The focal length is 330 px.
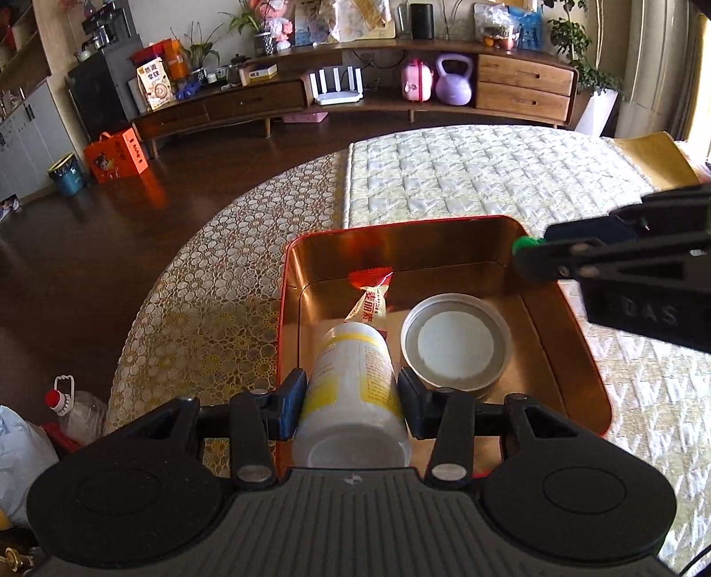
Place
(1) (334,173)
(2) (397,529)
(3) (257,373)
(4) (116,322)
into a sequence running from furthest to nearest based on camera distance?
(4) (116,322) > (1) (334,173) > (3) (257,373) > (2) (397,529)

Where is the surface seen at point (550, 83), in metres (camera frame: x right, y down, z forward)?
(0.943, -1.010, 1.130)

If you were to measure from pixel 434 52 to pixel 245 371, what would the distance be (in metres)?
1.65

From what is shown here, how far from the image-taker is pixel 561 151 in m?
0.43

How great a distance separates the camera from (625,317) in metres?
0.07

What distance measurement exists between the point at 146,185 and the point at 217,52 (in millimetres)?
913

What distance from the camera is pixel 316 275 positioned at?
10.63 inches

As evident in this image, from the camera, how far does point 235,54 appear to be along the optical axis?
1479mm

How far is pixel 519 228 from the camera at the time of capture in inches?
9.05

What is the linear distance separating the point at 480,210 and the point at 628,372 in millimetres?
228

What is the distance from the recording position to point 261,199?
403 mm

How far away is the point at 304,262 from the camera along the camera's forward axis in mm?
255

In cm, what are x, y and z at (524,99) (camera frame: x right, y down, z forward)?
(82.4, -94.2, 123.4)

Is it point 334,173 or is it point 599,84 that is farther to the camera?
point 599,84

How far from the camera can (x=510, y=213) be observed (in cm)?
33.4

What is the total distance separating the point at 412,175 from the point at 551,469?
15.24 inches

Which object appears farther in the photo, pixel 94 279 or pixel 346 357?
pixel 94 279
